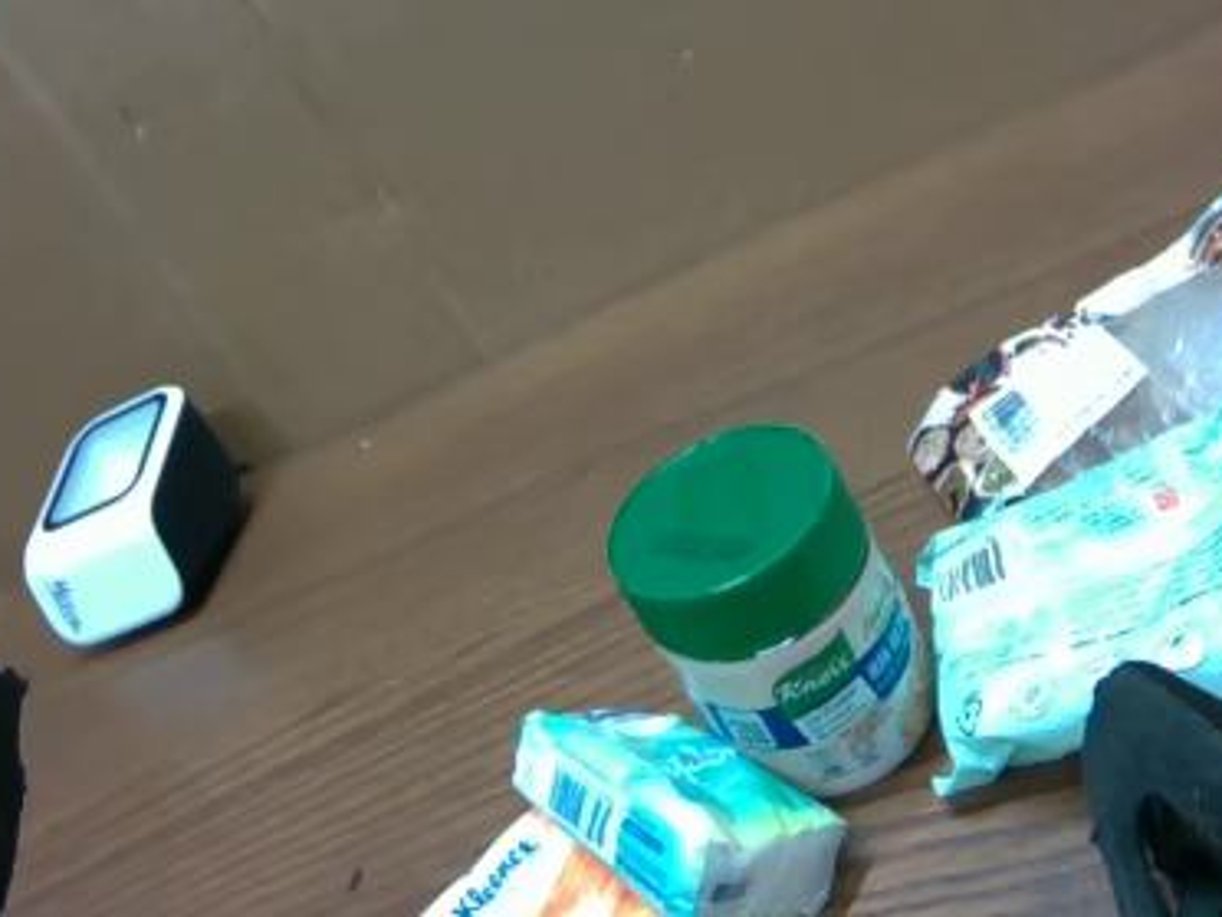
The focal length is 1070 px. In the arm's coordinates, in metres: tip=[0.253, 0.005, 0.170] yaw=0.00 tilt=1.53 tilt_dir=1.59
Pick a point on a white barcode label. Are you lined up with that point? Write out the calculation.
White barcode label: at (1072, 376)
Where the gripper would land if lowered vertically: below the image
Gap right in the image ≈ 0.090 m
Gap up in the image ≈ 0.216 m
Image right, in the arm's axes = (cos(yaw), sin(yaw)) = (cos(0.00), sin(0.00)) = (1.000, 0.000)
Image up, in the arm's axes = (-sin(yaw), cos(yaw)) = (0.000, 1.000)
Move = gap right × image right + gap up × image up = 0.090 × (1.000, 0.000) + 0.216 × (0.000, 1.000) = (0.090, 0.216) m
Goal = tip + move = (0.253, 0.005) + (0.090, 0.216) = (0.343, 0.221) m
Distance to move = √(0.090² + 0.216²) = 0.234 m
Lined up (within 0.02 m)? 0.234 ≥ 0.02, so no
